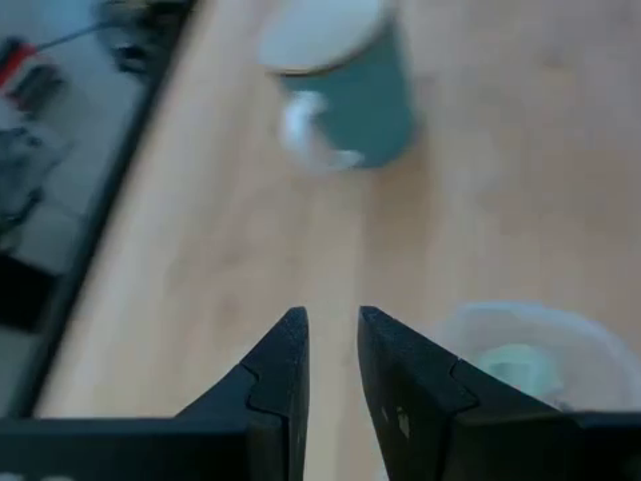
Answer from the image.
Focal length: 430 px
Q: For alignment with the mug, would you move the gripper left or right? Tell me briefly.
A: I'm going with right.
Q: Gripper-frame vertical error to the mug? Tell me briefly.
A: The mug is 7.4 cm up.
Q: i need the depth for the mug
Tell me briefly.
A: Depth: 26.2 cm.
